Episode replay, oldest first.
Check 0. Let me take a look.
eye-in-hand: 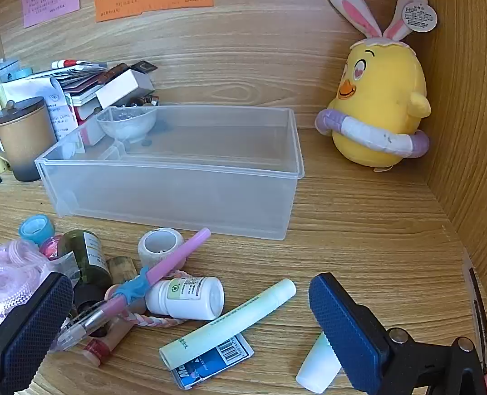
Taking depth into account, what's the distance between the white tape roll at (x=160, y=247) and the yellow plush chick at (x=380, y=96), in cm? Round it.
29cm

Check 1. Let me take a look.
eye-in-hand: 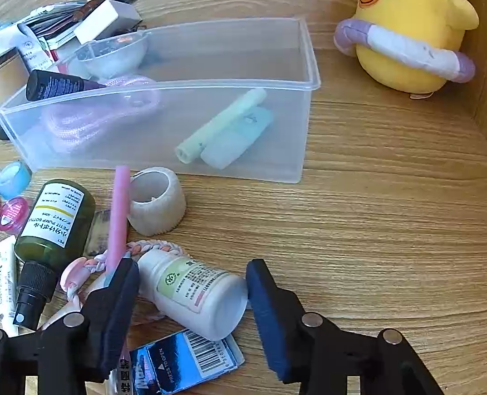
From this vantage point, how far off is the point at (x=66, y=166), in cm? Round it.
22cm

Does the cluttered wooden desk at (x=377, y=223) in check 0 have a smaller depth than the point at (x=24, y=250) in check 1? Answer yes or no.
no

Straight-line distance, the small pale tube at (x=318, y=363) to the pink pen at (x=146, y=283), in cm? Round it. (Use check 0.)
13cm

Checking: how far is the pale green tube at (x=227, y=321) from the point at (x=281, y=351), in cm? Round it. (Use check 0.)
5cm

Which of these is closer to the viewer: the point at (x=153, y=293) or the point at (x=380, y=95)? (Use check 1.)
the point at (x=153, y=293)

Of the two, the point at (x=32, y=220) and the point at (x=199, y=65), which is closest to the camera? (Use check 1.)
the point at (x=32, y=220)

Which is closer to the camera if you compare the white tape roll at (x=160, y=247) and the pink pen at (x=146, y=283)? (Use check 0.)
the pink pen

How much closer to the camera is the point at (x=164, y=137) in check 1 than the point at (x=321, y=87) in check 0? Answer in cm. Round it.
26cm

